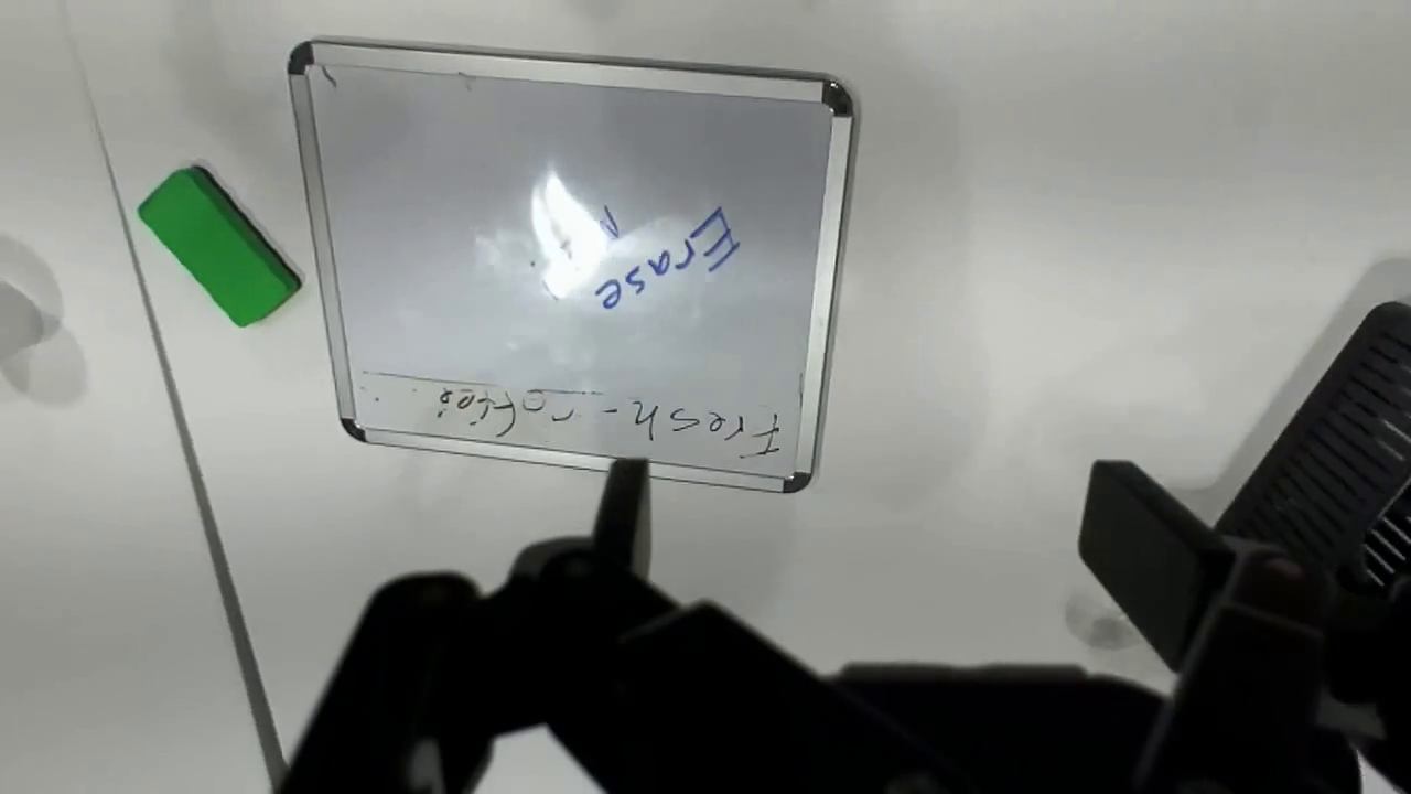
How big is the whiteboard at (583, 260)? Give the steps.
Real size ≈ 36.3 cm
Opposite edges: (313, 234), (834, 286)
Size in the image = √((834 - 313)² + (286 - 234)²) = 524 px
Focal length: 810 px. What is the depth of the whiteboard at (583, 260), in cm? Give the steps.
Depth = focal length × real size / size in the image = 810 × 36.3 / 524 = 56.1 cm
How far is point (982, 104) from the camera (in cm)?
47.8
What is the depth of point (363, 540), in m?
0.675
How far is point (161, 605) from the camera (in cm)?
73.5
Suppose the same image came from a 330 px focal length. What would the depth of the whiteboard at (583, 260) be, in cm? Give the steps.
Depth = focal length × real size / size in the image = 330 × 36.3 / 524 = 22.9 cm
